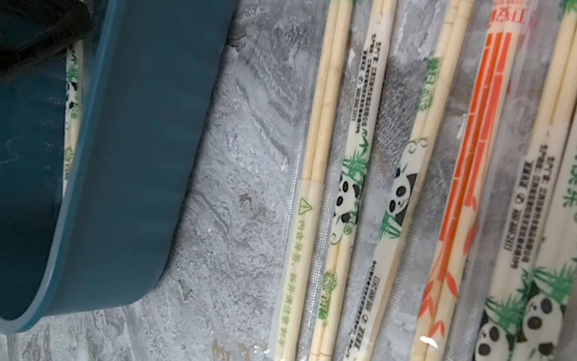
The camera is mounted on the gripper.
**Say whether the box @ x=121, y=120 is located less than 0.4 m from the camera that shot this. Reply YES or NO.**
YES

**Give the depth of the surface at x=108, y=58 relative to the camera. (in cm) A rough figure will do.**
approximately 20 cm

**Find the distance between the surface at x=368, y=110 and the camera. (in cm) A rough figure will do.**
approximately 18 cm

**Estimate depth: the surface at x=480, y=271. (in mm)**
approximately 141 mm

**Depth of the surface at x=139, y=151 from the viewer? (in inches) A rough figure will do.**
approximately 9 in

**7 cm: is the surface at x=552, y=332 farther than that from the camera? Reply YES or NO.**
YES

